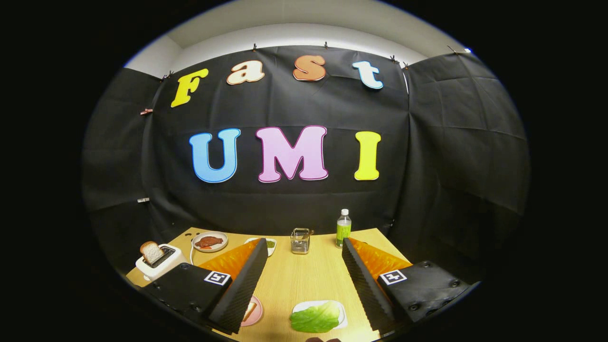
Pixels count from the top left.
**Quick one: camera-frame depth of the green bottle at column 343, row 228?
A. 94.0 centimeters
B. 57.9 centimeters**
B. 57.9 centimeters

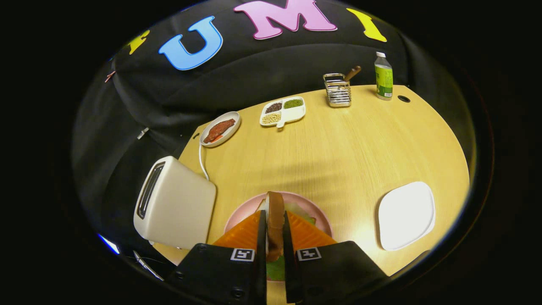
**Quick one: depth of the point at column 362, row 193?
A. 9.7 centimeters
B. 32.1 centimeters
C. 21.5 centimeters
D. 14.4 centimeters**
C. 21.5 centimeters

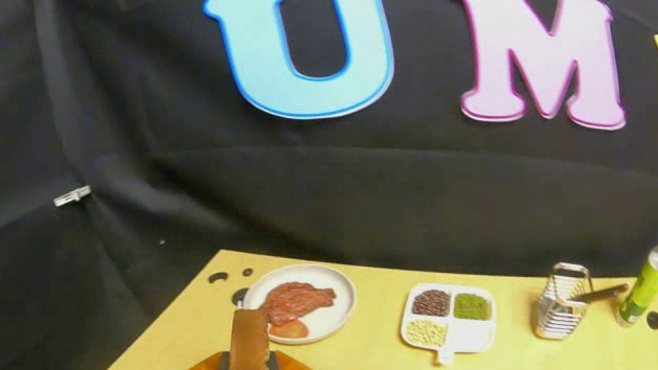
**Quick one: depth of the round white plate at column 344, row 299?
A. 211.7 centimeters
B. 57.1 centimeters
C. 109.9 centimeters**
B. 57.1 centimeters

